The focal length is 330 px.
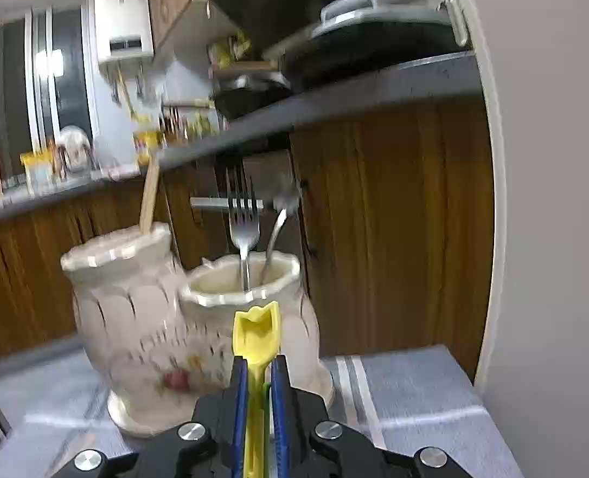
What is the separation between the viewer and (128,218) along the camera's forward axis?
4.622 ft

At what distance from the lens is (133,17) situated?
1579 mm

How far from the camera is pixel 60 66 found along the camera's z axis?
63.40 inches

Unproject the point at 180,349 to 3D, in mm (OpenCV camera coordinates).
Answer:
(-70, 68, 190)

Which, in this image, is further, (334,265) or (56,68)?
(56,68)

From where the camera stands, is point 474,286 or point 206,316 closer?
point 206,316

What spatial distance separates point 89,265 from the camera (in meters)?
0.172

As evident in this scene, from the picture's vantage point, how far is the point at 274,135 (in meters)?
0.674

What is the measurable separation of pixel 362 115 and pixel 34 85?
2228 millimetres

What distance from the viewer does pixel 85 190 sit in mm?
1277

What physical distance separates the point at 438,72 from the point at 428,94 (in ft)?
0.101

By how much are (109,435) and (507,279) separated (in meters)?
0.355

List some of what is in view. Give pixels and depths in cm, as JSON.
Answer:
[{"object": "yellow spoon", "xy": [255, 343], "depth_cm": 12.6}, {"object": "fork", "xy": [243, 224], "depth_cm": 26.3}]

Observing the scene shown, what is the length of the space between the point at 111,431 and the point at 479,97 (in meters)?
0.489

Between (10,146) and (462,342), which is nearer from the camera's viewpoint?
(462,342)

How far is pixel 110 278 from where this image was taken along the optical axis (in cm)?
17.8

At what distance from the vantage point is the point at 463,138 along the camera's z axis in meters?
0.336

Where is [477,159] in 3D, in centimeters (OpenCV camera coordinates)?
(20.5, -9.5, 32.9)
